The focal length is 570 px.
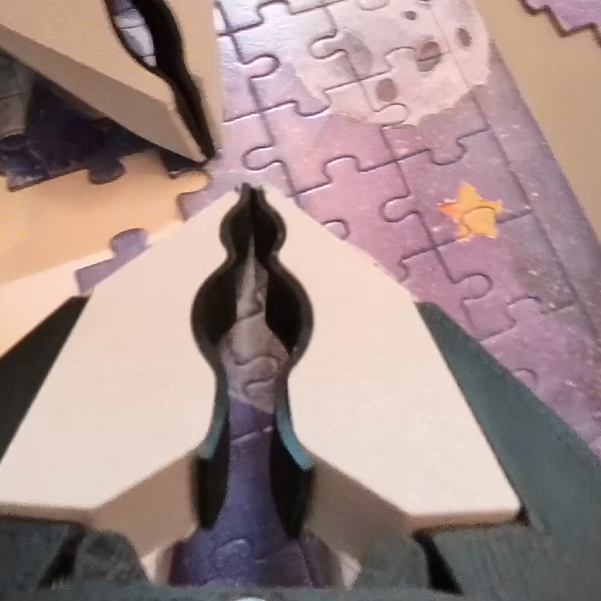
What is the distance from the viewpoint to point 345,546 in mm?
77

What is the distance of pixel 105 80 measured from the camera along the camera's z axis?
0.120m

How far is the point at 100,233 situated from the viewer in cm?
14.7

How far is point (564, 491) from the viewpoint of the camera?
7.2 centimetres

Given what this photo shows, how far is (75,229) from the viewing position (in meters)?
0.146

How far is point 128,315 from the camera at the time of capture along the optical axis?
8.9cm

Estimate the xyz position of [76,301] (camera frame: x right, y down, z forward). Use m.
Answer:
(-0.038, 0.000, 0.092)

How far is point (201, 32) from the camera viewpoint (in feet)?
0.420

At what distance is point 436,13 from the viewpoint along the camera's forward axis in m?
0.172

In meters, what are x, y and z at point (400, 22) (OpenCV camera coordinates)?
(0.030, -0.087, 0.170)

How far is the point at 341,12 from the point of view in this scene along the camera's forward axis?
168mm

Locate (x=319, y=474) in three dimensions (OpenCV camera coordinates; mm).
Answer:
(2, 20, 72)
